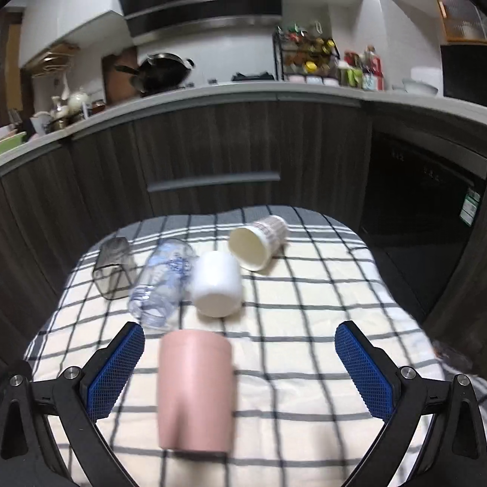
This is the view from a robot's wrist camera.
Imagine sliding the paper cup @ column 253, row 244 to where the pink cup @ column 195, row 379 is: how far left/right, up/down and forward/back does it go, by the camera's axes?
5.7 centimetres to the left, 11.8 centimetres down, 17.2 centimetres back.
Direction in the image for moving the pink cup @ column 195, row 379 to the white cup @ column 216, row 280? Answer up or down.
Up.
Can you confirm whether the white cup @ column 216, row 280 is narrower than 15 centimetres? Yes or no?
Yes.
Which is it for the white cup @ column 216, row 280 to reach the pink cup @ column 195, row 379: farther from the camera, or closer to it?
Closer.
